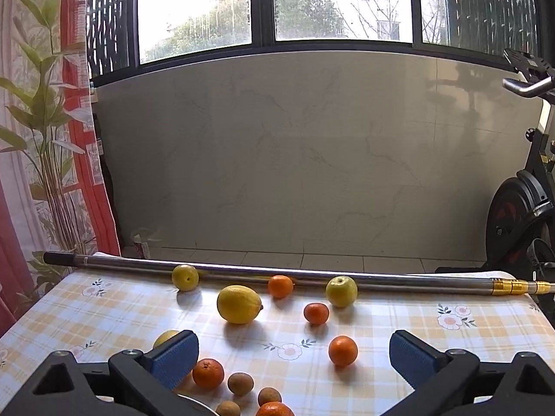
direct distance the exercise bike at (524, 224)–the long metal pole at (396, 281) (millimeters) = 791
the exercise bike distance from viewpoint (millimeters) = 923
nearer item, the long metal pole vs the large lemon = large lemon
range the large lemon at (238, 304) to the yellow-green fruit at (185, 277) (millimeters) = 137
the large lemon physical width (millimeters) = 60
